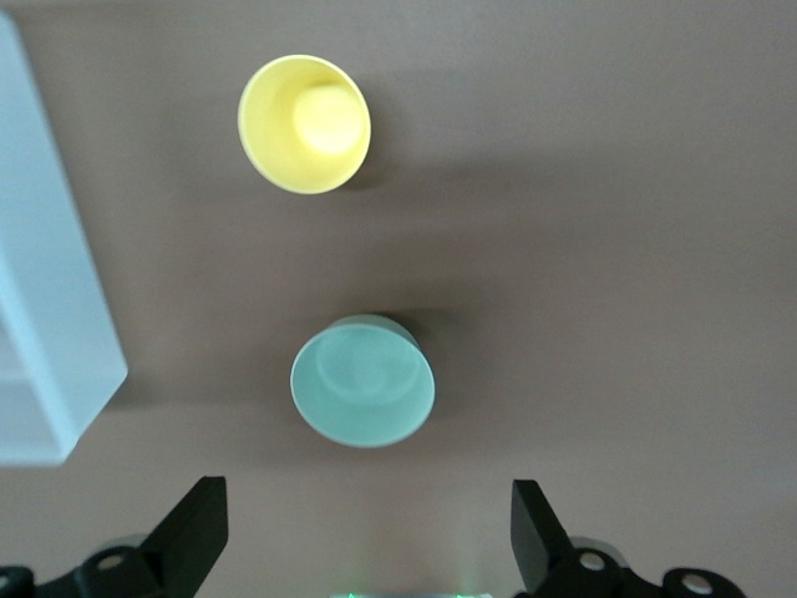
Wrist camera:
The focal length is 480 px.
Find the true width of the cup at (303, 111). roughly 86 mm
